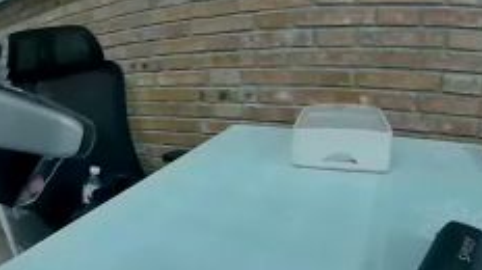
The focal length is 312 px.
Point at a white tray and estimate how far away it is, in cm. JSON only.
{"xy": [345, 137], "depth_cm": 59.7}
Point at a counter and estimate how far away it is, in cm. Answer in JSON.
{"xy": [231, 248], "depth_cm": 41.9}
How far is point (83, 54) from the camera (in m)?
1.05
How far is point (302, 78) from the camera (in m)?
0.92
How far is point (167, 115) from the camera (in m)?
1.23
